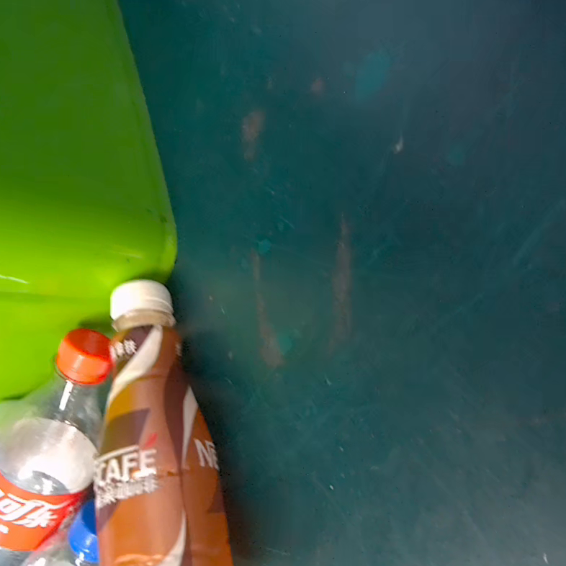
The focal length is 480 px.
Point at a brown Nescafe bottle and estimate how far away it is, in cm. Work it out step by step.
Position in the image: (161, 514)
Edge pixels: (97, 468), (217, 461)
Span in the image = sqrt((217 - 97)^2 + (468 - 461)^2) = 120 px
Real span ≈ 5.4 cm
Depth = focal length * real span / span in the image = 480 * 5.4 / 120 = 21.6 cm
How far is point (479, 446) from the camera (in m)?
0.175
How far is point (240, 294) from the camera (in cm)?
25.0
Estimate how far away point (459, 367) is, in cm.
18.1
